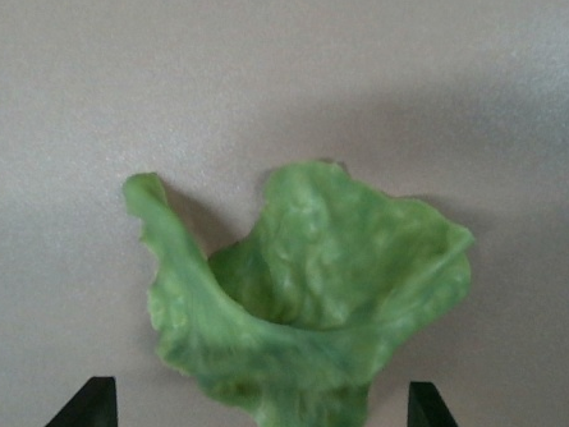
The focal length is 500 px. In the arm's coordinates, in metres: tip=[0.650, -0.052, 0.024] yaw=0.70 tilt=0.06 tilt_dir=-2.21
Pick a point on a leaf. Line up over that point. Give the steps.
Leaf: pixel (303, 327)
Where the gripper would land: (265, 396)
Gap right in the picture ≈ 0.013 m
Gap up in the picture ≈ 0.025 m
Picture right, in the arm's axes = (cos(yaw), sin(yaw)) = (cos(0.70), sin(0.70)) = (0.765, 0.644)
Picture up, in the arm's axes = (-sin(yaw), cos(yaw)) = (-0.644, 0.765)
Move = gap right * picture right + gap up * picture up = 0.013 * (0.765, 0.644) + 0.025 * (-0.644, 0.765) = (-0.006, 0.027) m
New position = tip + move = (0.650, -0.052) + (-0.006, 0.027) = (0.644, -0.025) m
Distance to move = sqrt((-0.006)^2 + 0.027^2) = 0.028 m
Lined up before the move (within 0.02 m)? 0.028 >= 0.02, so no
